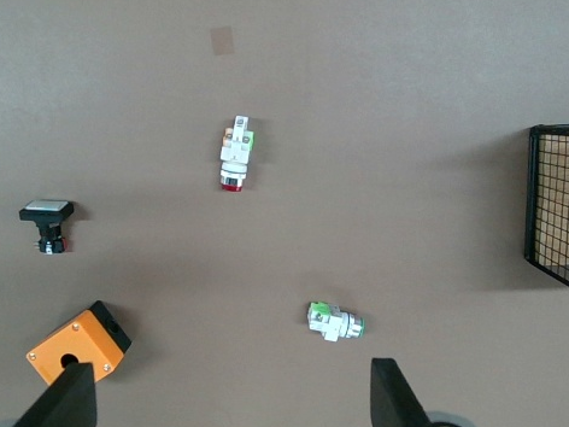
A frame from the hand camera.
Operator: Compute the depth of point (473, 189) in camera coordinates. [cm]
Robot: Maybe 54cm.
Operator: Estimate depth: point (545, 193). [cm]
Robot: It's 52cm away.
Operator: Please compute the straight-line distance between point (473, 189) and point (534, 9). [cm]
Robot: 20cm or so.
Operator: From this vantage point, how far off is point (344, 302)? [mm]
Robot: Looks like 574mm.
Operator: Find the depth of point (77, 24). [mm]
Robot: 504mm, roughly.
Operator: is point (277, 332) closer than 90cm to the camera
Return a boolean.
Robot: true
